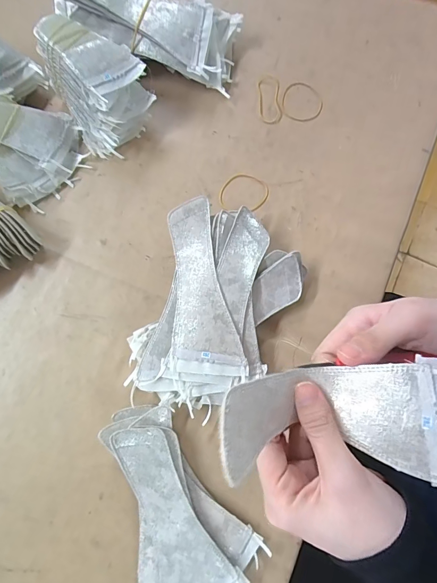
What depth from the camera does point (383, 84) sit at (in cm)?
40.3

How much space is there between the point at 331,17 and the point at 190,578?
0.585 metres

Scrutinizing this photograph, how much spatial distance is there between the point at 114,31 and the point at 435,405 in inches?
17.60

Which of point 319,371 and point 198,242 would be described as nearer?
point 319,371

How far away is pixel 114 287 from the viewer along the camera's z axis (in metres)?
0.360

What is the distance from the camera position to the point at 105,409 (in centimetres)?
33.1

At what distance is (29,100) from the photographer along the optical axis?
41.3 cm

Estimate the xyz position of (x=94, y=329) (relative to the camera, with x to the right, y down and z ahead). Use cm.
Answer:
(-12.0, 3.7, 35.0)

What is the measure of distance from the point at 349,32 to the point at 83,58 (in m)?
0.301

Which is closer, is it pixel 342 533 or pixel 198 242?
pixel 342 533

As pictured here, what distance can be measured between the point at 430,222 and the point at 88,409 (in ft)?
3.911

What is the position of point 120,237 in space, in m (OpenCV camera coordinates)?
(-0.101, -0.056, 0.374)

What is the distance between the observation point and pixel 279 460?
0.213m

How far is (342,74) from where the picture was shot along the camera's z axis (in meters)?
0.406

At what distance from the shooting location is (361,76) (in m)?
0.405

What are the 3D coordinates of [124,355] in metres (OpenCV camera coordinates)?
(-0.089, 0.060, 0.342)

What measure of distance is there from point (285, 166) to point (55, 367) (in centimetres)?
31.0

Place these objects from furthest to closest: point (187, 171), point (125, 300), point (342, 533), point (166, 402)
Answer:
point (187, 171), point (125, 300), point (166, 402), point (342, 533)

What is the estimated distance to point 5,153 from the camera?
0.354 meters

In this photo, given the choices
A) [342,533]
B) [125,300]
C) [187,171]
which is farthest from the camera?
[187,171]

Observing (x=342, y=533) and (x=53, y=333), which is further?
(x=53, y=333)

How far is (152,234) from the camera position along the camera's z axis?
375mm

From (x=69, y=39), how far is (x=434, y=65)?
38.6cm
